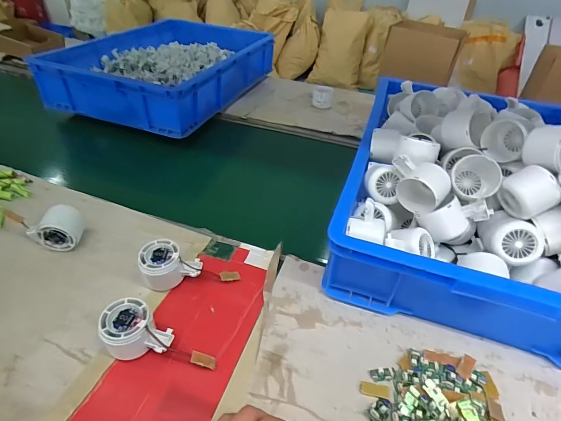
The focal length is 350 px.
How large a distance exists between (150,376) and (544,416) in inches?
17.77

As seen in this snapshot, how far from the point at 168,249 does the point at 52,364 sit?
0.19m

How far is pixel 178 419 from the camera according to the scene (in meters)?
0.37

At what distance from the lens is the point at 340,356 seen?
430 millimetres

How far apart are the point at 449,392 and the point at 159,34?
1.23 metres

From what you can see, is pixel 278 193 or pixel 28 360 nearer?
pixel 28 360

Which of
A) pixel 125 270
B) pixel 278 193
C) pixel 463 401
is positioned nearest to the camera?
pixel 463 401

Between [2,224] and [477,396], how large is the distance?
73.4cm

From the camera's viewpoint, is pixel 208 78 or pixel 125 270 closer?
pixel 125 270

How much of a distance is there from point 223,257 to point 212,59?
2.102 ft

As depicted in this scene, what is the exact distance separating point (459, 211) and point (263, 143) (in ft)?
1.64

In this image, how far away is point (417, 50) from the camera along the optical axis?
227.7 centimetres

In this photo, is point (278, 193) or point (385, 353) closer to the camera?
point (385, 353)

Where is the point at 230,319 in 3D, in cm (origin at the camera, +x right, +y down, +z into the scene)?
(-6.8, 14.7, 46.5)

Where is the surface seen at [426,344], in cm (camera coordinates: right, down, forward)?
(19.0, 17.4, 44.9)

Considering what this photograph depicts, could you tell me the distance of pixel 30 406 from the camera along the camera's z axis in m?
0.38

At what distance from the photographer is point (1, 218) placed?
22.52 inches

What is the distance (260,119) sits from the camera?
907 mm

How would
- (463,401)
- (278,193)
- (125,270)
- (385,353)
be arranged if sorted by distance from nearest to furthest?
1. (463,401)
2. (385,353)
3. (125,270)
4. (278,193)

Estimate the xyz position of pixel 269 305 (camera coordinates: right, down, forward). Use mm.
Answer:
(-15, 132, 481)

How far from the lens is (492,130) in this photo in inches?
19.81

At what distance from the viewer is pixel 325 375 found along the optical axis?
0.41 meters

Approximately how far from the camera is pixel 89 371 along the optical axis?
1.319ft
